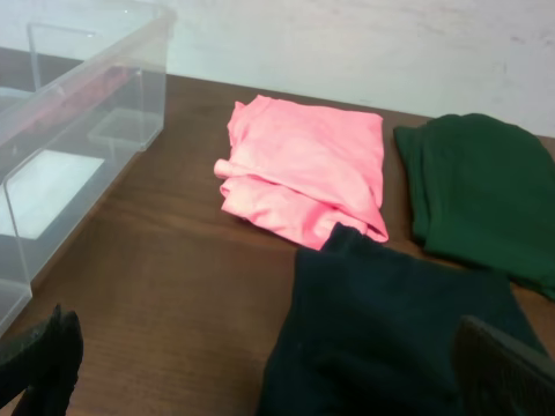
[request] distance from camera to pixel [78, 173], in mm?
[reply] 290mm
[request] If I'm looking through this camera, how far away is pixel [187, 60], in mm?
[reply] 590mm
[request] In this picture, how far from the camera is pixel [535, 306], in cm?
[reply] 31.4cm
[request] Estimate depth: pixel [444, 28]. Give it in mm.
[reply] 523mm
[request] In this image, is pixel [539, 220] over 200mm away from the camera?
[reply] yep
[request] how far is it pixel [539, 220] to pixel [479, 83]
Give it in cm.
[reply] 29.7cm
